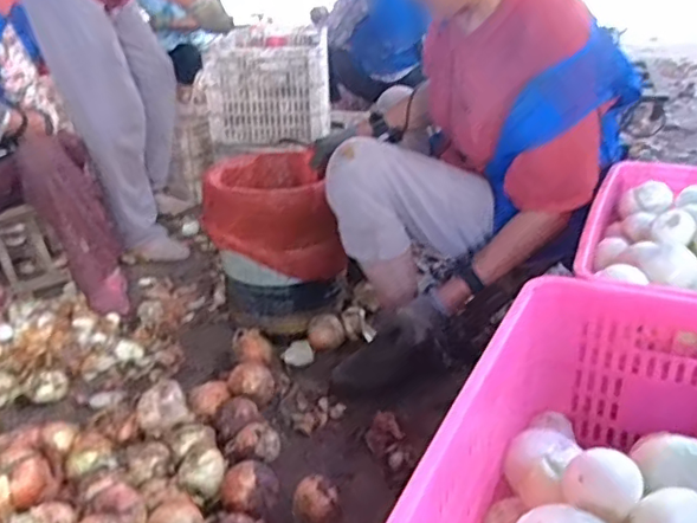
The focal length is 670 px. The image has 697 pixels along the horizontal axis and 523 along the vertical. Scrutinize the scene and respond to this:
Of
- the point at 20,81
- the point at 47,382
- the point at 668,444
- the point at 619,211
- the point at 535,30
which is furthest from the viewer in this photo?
the point at 20,81

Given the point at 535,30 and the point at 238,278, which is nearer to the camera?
the point at 535,30

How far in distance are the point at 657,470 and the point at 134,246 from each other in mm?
1545

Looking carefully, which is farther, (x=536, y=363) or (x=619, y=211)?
(x=619, y=211)

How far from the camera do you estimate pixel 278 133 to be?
1.945 meters

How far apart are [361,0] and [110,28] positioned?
1.090 meters

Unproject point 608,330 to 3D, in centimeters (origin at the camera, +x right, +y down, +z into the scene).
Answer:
(32.2, 8.6, 82.6)

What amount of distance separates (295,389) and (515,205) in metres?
0.553

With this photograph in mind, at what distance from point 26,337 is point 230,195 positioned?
1.797 ft

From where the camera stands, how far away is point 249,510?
3.231 ft

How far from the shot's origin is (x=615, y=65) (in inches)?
43.53

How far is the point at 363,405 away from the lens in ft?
4.210

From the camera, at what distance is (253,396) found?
1.247 m

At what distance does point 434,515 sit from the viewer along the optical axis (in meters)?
0.557

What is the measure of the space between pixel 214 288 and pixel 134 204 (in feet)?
1.306

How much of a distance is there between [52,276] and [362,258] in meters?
1.045

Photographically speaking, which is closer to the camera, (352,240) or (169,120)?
(352,240)

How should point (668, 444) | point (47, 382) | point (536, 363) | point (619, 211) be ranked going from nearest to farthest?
1. point (668, 444)
2. point (536, 363)
3. point (619, 211)
4. point (47, 382)

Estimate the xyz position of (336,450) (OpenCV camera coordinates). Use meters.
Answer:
(-0.021, 0.329, 1.163)

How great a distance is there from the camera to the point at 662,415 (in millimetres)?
841

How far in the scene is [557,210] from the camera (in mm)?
1140

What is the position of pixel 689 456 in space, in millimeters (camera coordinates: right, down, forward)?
(329, 188, 644)

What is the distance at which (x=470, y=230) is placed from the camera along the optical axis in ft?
4.020
